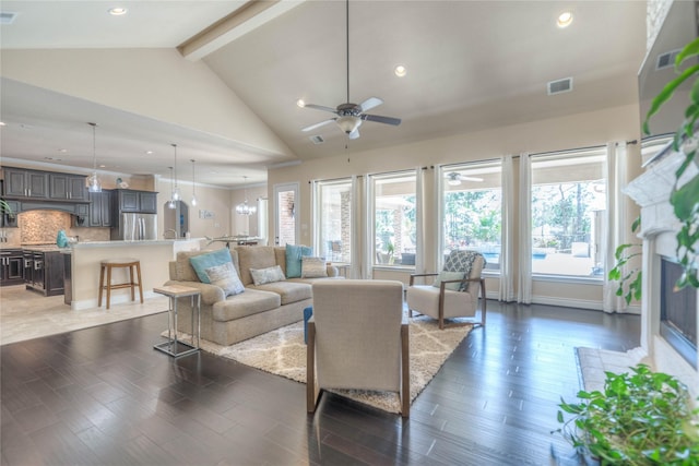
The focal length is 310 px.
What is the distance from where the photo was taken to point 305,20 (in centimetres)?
436

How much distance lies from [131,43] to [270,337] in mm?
4215

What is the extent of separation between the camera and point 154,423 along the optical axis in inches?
82.2

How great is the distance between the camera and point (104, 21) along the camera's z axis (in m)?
3.30

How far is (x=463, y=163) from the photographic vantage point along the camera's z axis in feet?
19.3

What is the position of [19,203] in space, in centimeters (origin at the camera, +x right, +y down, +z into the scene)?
(-767, -68, 731)

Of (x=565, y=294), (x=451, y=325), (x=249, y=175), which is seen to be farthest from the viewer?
(x=249, y=175)

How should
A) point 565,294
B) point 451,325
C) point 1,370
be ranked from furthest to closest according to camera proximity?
point 565,294 → point 451,325 → point 1,370

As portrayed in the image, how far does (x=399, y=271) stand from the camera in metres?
6.74

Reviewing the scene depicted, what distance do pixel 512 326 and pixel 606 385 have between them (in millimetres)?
1925

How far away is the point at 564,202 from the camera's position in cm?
527

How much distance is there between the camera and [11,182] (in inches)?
279

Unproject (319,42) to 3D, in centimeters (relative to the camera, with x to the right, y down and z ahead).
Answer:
(-44, -282, 464)

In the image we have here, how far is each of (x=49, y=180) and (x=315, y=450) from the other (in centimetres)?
963

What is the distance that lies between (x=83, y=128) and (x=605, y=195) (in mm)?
8346

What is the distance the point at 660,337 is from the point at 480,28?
385 centimetres

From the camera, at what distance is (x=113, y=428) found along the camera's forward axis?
2039mm

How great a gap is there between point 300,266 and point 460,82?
380 cm

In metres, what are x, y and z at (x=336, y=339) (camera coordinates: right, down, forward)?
(-0.09, 0.77, 2.27)

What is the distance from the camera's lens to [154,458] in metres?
1.77

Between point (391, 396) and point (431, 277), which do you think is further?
point (431, 277)

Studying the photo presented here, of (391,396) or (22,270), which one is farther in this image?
(22,270)

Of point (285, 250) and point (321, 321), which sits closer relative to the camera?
point (321, 321)
